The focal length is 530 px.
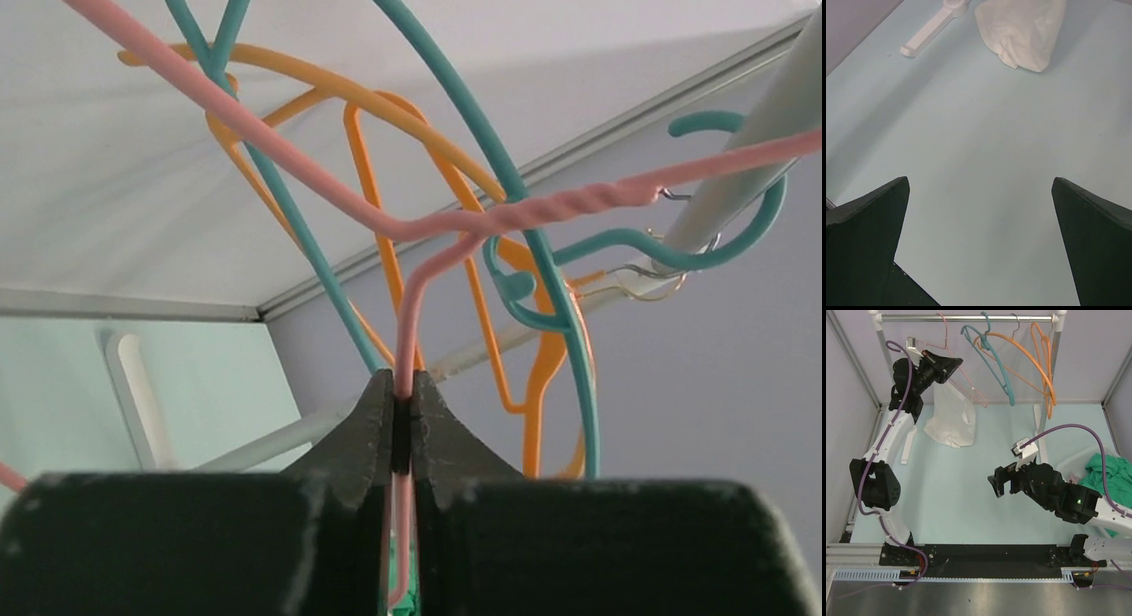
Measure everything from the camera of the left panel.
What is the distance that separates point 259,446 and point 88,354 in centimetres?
22.1

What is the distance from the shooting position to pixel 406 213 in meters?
0.821

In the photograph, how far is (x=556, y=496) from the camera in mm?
33

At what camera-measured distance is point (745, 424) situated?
2.372ft

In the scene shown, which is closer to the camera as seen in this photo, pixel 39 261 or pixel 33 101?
pixel 33 101

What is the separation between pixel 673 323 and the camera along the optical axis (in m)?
0.756

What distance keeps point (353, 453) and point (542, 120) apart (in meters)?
0.682

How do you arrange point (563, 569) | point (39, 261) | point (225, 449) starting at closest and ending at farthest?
point (563, 569), point (39, 261), point (225, 449)

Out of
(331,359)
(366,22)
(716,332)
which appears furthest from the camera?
(331,359)

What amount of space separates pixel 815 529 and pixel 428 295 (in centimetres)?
62.8

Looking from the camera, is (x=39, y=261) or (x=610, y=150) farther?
(x=610, y=150)

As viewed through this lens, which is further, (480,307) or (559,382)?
(559,382)

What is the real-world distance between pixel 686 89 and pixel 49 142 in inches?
31.07

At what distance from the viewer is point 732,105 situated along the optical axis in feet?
2.502

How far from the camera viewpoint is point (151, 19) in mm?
295

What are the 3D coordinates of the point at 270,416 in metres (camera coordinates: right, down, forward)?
(-0.218, 0.167, 0.812)

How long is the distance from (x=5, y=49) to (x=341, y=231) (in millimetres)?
513

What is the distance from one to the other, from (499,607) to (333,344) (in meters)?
0.916

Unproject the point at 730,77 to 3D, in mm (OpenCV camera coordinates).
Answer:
(455, -328, 753)

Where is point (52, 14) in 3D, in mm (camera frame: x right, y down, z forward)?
(-185, -151, 271)

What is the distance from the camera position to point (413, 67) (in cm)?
44.6

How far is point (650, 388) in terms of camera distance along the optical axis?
0.762 m

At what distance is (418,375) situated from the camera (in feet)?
0.437
